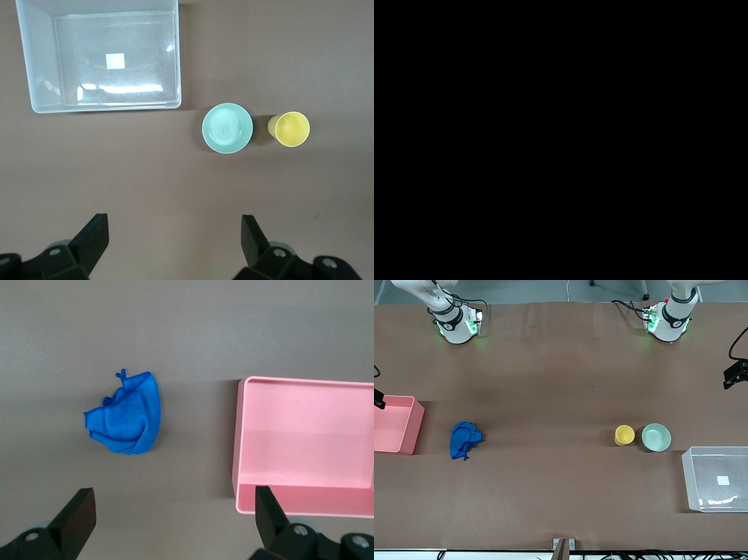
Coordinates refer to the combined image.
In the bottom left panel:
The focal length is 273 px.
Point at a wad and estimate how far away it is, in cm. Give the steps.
Position in the image: (127, 415)
Edge pixels: (119, 452), (126, 376)
Span in pixels = √((126 - 119)² + (452 - 376)²) = 76 px
Physical span ≈ 15.1 cm
Distance = focal length · physical span / span in pixels = 273 · 15.1 / 76 = 54.2 cm
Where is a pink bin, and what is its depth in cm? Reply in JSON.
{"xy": [236, 455], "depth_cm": 51.9}
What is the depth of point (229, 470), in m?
0.574
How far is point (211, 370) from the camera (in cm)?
55.3
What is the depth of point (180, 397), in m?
0.558
